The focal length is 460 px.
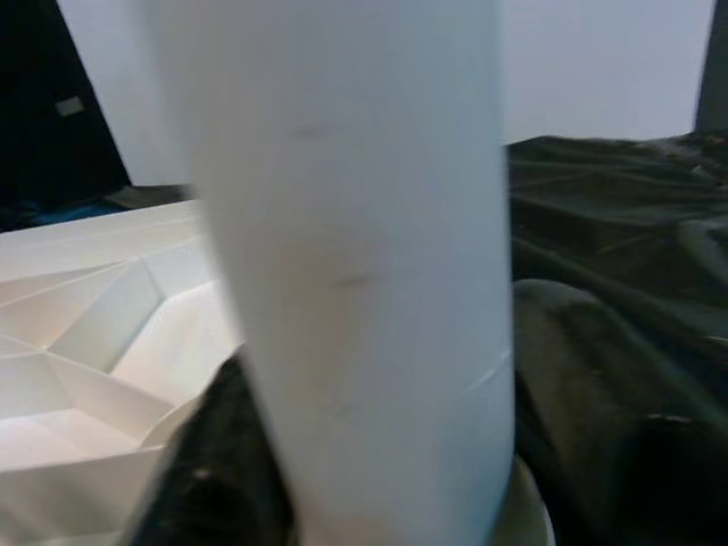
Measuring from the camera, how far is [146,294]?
278 mm

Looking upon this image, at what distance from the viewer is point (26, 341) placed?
0.24 m

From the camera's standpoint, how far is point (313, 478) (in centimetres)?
6.1

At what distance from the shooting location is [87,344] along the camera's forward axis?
23.1cm

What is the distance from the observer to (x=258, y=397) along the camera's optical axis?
2.44 inches

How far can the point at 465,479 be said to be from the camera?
0.197 feet

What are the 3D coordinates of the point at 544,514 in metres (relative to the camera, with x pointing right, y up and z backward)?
(0.025, -0.035, -0.065)

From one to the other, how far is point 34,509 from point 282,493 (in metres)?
0.14

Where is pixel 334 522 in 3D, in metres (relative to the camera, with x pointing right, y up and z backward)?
(-0.004, -0.034, -0.062)

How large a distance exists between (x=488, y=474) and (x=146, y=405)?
6.65 inches

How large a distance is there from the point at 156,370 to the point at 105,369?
0.02 metres

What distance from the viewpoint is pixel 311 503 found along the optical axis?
2.43 inches

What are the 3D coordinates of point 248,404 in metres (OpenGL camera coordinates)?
(-0.015, -0.018, -0.061)

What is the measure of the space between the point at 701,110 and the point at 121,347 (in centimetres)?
57.9

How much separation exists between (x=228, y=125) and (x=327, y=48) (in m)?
0.02

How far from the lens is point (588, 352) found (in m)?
0.06

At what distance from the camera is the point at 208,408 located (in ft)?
0.20
